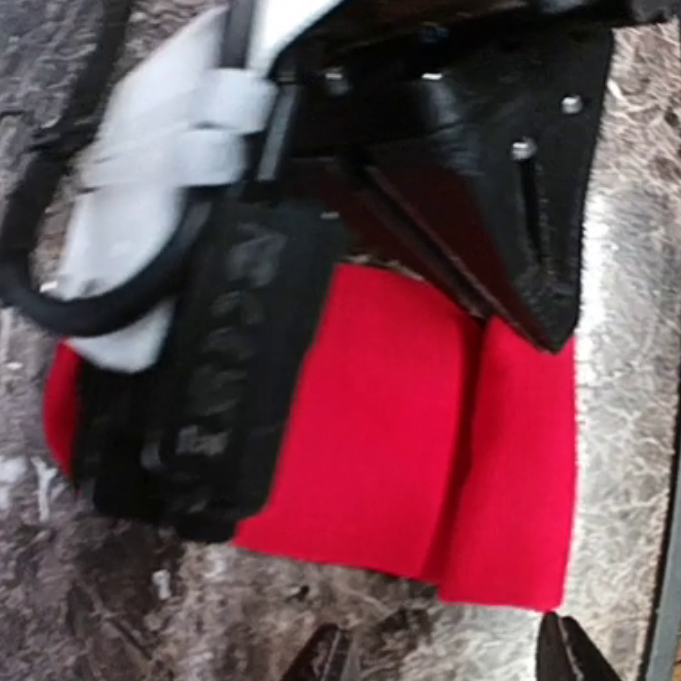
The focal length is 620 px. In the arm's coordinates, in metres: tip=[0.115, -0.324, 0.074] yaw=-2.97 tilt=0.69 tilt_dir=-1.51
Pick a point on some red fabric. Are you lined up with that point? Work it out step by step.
Red fabric: pixel (426, 469)
Going straight down, the gripper lands at: (423, 585)
Gap right in the image ~ 0.001 m
Gap up in the image ~ 0.030 m
Image right, in the arm's axes = (cos(yaw), sin(yaw)) = (cos(-2.97), sin(-2.97)) = (-0.985, -0.171)
Image up, in the arm's axes = (-sin(yaw), cos(yaw)) = (0.171, -0.985)
Move = gap right * image right + gap up * image up = 0.001 * (-0.985, -0.171) + 0.030 * (0.171, -0.985) = (0.004, -0.030) m
Goal = tip + move = (0.115, -0.324) + (0.004, -0.030) = (0.119, -0.354) m
Distance to move = sqrt(0.004**2 + (-0.030)**2) = 0.030 m
Lined up (within 0.02 m)? 0.030 >= 0.02, so no
